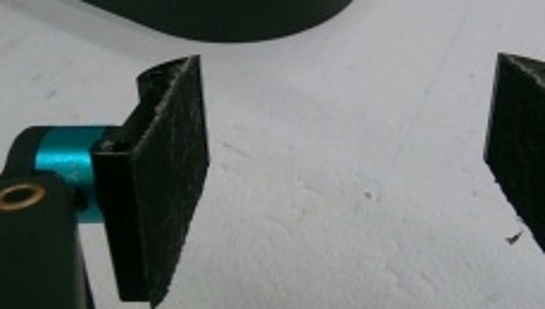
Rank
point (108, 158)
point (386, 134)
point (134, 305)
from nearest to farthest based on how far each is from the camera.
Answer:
1. point (108, 158)
2. point (134, 305)
3. point (386, 134)

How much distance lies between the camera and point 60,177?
78 millimetres

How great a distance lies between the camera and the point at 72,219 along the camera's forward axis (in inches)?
2.72

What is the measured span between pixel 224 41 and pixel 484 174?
135 mm

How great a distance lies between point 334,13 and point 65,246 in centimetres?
22.5

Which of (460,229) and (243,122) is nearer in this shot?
(460,229)

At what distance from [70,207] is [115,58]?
0.191 meters

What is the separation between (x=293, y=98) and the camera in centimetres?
23.0

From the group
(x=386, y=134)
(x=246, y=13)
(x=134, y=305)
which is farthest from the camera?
(x=246, y=13)

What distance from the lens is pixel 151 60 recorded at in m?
0.247

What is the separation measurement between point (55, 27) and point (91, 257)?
137 millimetres

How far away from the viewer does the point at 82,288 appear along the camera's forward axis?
0.060 meters

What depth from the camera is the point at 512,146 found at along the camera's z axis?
0.102 meters

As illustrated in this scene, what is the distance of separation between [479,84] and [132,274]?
199 mm

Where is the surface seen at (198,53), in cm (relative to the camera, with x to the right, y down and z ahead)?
(-3.5, -4.9, 25.0)

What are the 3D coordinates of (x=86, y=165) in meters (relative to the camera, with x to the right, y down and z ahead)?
(-0.029, 0.002, 0.083)

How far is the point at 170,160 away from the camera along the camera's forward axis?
0.090 m

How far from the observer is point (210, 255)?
18.2 cm

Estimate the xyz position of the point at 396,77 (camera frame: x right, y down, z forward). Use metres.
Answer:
(0.058, -0.036, 0.237)

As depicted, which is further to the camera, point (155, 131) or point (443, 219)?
point (443, 219)

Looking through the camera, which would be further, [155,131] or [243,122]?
[243,122]

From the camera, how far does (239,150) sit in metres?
0.211

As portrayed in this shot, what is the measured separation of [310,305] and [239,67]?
0.119 meters
